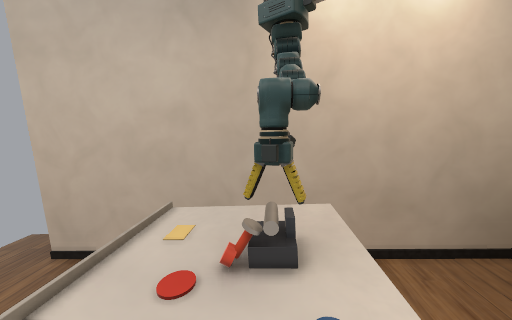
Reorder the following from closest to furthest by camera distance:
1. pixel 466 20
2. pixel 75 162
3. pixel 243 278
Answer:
pixel 243 278
pixel 466 20
pixel 75 162

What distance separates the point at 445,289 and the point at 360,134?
3.972 feet

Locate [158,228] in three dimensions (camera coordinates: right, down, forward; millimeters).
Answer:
(-300, 211, 644)

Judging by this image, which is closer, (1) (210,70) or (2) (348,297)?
(2) (348,297)

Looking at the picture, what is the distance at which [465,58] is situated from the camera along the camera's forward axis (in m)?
1.56

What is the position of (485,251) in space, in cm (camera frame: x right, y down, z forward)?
(188.1, 75.0, 171.6)

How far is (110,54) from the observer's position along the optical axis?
1.78 metres

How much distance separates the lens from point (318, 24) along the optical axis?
5.295 feet

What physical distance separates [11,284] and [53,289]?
229.1 centimetres

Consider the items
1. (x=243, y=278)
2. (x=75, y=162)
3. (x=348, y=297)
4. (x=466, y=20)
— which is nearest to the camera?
(x=348, y=297)

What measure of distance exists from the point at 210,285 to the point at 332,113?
5.256 ft

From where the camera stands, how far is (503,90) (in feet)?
5.14

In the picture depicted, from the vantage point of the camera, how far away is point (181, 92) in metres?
1.77

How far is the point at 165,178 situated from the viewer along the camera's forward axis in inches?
74.38

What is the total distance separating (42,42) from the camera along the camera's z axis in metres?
1.82

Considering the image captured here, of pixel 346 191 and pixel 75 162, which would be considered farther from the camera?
pixel 75 162

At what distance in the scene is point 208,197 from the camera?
6.164 ft

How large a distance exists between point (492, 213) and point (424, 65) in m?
1.31

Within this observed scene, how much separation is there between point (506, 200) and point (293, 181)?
2291 millimetres

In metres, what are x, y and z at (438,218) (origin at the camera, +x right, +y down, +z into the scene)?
(1.509, 0.484, 1.733)

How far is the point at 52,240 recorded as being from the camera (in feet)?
6.82

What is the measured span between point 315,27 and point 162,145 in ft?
5.20
